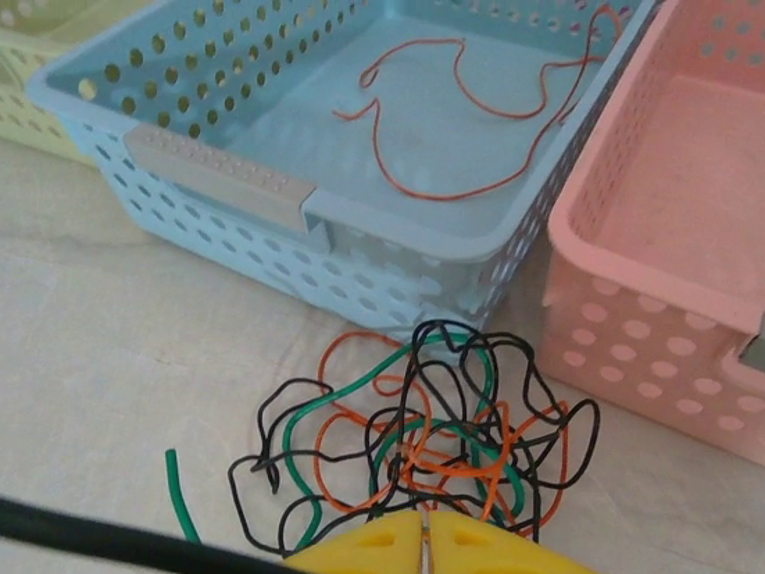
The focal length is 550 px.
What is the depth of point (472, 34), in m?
0.40
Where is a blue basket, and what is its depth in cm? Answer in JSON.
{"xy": [199, 103], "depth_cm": 29.4}
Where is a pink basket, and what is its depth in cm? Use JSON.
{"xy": [705, 299], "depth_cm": 15.0}
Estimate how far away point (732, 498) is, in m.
0.20
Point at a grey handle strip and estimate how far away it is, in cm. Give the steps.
Position in the image: (249, 186)
Endpoints: (211, 198), (227, 153)
Size in the image = √((227 - 211)² + (198 - 153)²) = 48 px
True size ≈ 1.7 cm
Distance = focal length × true size / size in the image = 550 × 1.7 / 48 = 19.5 cm
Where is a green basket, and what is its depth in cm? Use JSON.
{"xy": [4, 38], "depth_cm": 24.2}
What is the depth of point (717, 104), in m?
0.34
